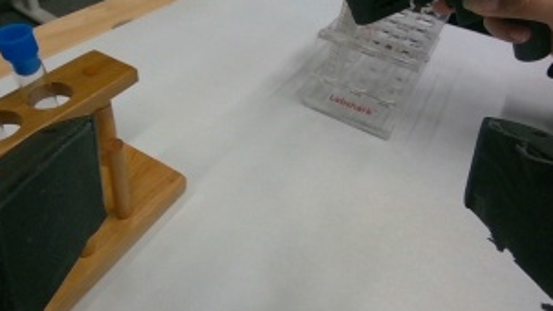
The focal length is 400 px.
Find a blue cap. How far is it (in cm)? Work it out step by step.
Pixel: (13, 35)
Endpoints: (9, 24), (28, 73)
Size in pixels = √((28 - 9)² + (73 - 24)²) = 53 px
True size ≈ 2.3 cm
Depth = focal length · true size / size in pixels = 400 · 2.3 / 53 = 17.4 cm
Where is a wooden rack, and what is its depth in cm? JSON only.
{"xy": [143, 183], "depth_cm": 25.3}
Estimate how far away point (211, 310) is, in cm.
21.0
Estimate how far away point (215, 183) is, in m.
0.28
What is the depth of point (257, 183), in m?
0.28
